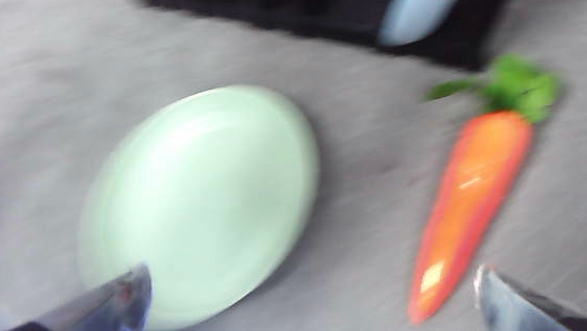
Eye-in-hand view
- How far to the left or right of where the gripper is pointing is the plate at column 199, row 200? In inches, please.
- 4.0 inches left
- Q: lateral offset of the carrot at column 467, row 205 from the end effector's fingertips. In inches, please.
- 3.7 inches right
- Could you estimate how far the carrot at column 467, row 205 is from the camera? In inches, please.
- approx. 11.8 inches
